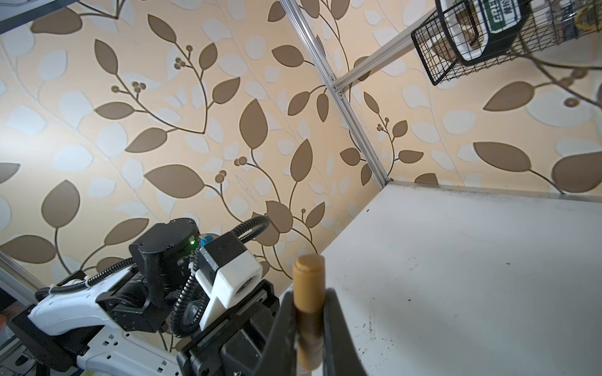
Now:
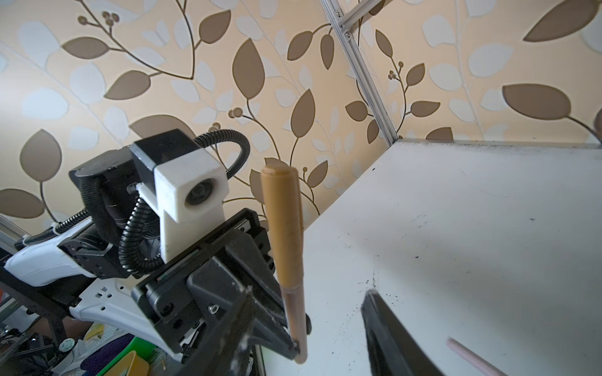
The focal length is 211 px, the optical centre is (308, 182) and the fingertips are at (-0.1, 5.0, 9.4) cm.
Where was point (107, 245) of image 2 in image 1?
[144, 303]
